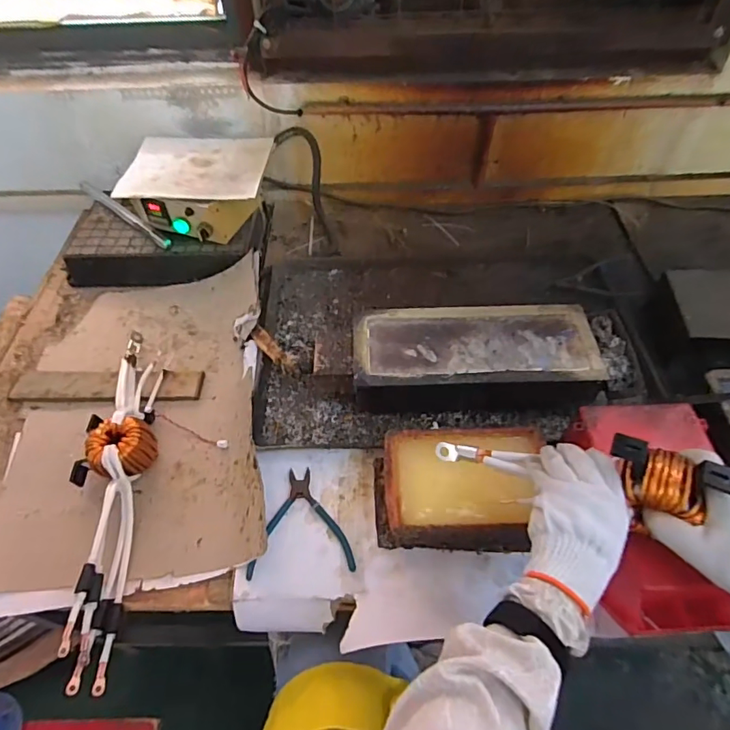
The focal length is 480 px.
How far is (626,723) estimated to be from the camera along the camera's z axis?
119.1 cm

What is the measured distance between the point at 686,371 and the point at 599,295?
7.44 inches

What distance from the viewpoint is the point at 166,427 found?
74.1cm

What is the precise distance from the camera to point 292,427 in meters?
0.70

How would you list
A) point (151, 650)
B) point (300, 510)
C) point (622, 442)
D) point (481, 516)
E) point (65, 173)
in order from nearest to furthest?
point (622, 442)
point (481, 516)
point (300, 510)
point (65, 173)
point (151, 650)

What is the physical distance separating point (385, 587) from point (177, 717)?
974 mm

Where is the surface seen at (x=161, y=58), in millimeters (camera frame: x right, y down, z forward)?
(-397, -600, 938)

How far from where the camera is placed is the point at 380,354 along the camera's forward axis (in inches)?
26.61

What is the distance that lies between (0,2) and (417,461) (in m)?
1.19

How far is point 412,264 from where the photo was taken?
0.92 meters

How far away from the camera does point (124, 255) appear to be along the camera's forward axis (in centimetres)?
89.6

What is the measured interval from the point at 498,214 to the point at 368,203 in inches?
11.34

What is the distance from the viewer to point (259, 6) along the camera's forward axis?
0.80 metres

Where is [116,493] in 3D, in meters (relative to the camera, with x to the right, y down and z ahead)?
(-0.330, 0.170, 0.637)

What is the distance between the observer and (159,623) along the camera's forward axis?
1.26 meters

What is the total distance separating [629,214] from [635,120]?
18.3 centimetres

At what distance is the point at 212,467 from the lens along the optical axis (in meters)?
0.69

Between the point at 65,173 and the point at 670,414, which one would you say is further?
the point at 65,173

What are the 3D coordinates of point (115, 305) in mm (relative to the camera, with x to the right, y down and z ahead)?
(-471, -113, 906)

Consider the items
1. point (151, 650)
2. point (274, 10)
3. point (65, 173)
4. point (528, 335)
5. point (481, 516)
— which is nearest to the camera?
point (481, 516)

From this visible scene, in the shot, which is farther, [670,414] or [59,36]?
[59,36]

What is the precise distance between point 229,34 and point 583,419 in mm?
914

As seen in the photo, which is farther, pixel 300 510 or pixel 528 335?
pixel 528 335
